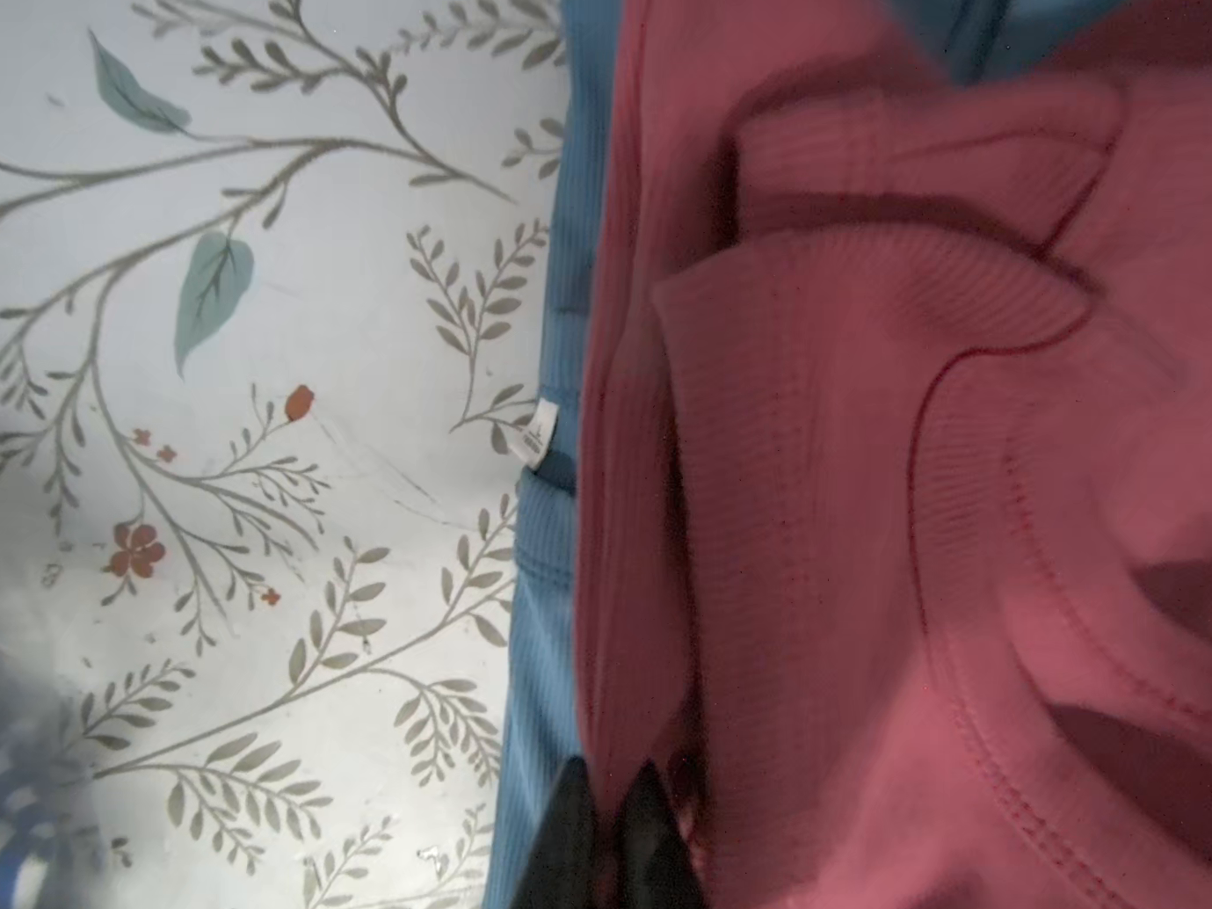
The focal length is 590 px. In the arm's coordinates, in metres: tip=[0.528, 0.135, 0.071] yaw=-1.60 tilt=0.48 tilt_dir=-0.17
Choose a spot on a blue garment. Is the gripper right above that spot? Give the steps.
Blue garment: at (545, 577)
Where the gripper would land: (619, 792)
Error right in the picture ≈ -0.015 m
Error up in the picture ≈ 0.025 m
Picture right, in the arm's axes = (cos(yaw), sin(yaw)) = (cos(-1.60), sin(-1.60)) = (-0.029, -1.000)
Picture up, in the arm's axes = (-sin(yaw), cos(yaw)) = (1.000, -0.029)
Move = error right * picture right + error up * picture up = -0.015 * (-0.029, -1.000) + 0.025 * (1.000, -0.029) = (0.025, 0.014) m
New position = tip + move = (0.528, 0.135) + (0.025, 0.014) = (0.553, 0.149) m
Distance to move = sqrt(0.025^2 + 0.014^2) = 0.029 m
Lined up (within 0.02 m)? 0.029 >= 0.02, so no
